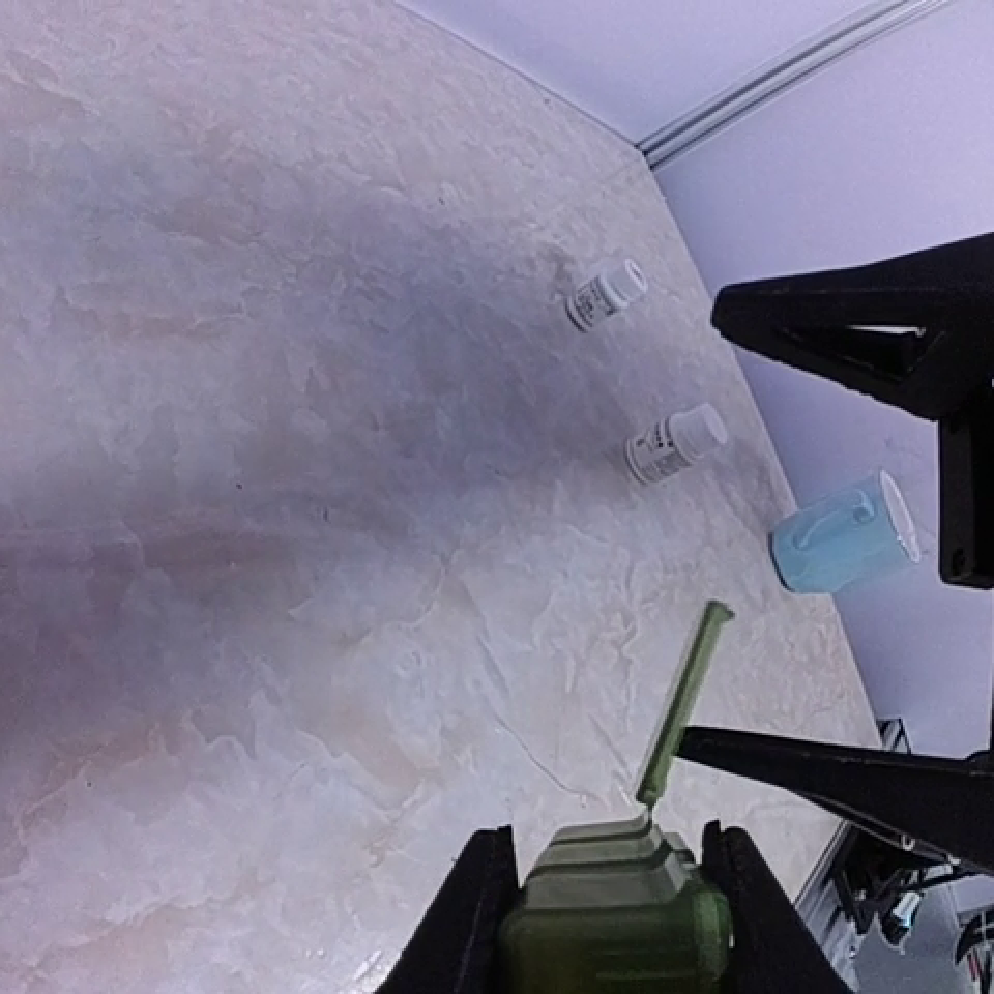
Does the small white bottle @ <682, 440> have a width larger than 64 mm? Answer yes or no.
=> No
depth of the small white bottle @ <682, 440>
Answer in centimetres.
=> The camera is 44.8 cm from the small white bottle @ <682, 440>.
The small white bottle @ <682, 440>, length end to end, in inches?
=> It's 2.6 in long.
